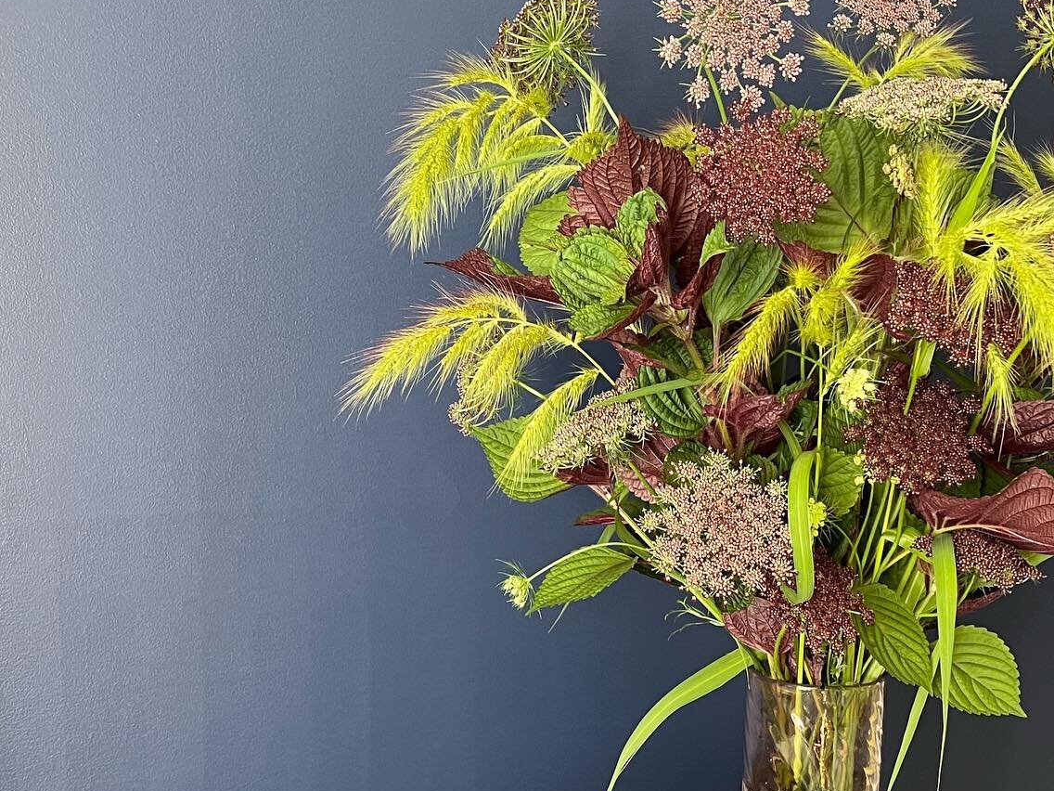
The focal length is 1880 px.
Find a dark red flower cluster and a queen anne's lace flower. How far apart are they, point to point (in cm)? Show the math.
Dark red flower cluster: pixel (944, 316), depth ≈ 115.7 cm
Queen anne's lace flower: pixel (922, 101), depth ≈ 117.0 cm
Difference in the image plane ≈ 13.5 cm
Depth difference = 117.0 - 115.7 = 1.3 cm
Total distance = √(difference in the image plane² + depth difference²) = √(13.5² + 1.3²) = 13.6 cm
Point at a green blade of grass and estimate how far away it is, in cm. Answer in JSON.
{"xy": [641, 738], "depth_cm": 134.9}
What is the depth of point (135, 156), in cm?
148.0
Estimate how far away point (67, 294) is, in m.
1.49
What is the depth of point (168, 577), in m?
1.55
